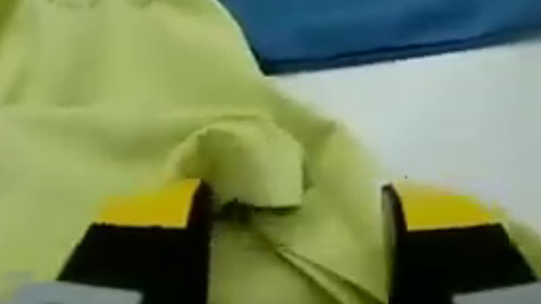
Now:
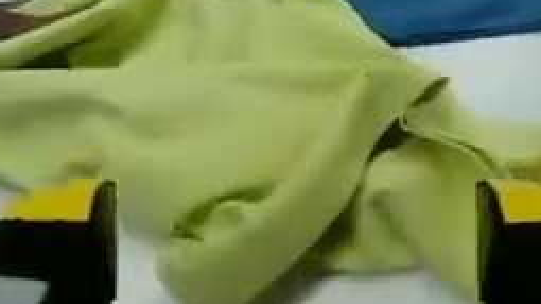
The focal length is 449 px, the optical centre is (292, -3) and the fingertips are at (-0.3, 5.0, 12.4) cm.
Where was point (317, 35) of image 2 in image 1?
[178, 58]
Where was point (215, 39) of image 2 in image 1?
[46, 64]
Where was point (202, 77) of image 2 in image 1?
[3, 123]
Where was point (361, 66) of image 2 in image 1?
[210, 117]
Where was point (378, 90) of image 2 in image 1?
[223, 161]
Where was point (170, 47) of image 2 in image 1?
[3, 71]
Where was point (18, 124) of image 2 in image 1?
out of view
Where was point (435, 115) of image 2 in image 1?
[324, 183]
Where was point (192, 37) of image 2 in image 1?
[27, 58]
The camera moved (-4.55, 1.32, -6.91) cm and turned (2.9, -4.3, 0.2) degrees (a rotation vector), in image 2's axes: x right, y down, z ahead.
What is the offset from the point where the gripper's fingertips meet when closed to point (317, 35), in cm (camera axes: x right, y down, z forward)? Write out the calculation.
Same point in image 1: (178, 58)
Lens distortion: small
Corrected for the turn = (178, 58) rotated by (-2.9, 4.3, -0.2) degrees = (213, 81)
Disparity in x = 213 − 317 = -104 px
Pixels from centre = 213 − 292 = -79 px
Depth = (focal length × move right − pixels from centre × move ahead) / disparity = (449 × (-4.55) − (-79) × (-6.91)) / (-104) = (-2042.95 − 545.89) / (-104) = -2588.84 / (-104) = 24.9 cm
Right of the camera = (x − centre x) × depth / focal length = (317 − 292) × 24.9 / 449 = 1.4 cm
Down from the camera = (y − centre y) × depth / focal length = (35 − (-3)) × 24.9 / 449 = 2.1 cm
From the fingertips = (right, down, depth) − fingertips = (1.4, 2.1, 24.9) − (-0.3, 5.0, 12.4) = (1.7, -2.9, 12.5) cm
Would the fingertips close on that exact spot? no
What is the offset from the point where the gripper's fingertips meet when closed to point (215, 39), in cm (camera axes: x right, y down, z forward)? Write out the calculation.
Same point in image 1: (46, 64)
Lens distortion: too large to triangulate
Depth by eye ≈ 24.5 cm
Right of the camera = (x − centre x) × depth / focal length = (215 − 292) × 24.5 / 449 = -4.2 cm
Down from the camera = (y − centre y) × depth / focal length = (39 − (-3)) × 24.5 / 449 = 2.3 cm
From the fingertips = (right, down, depth) − fingertips = (-4.2, 2.3, 24.5) − (-0.3, 5.0, 12.4) = (-3.9, -2.7, 12.1) cm
Would the fingertips close on that exact spot? no
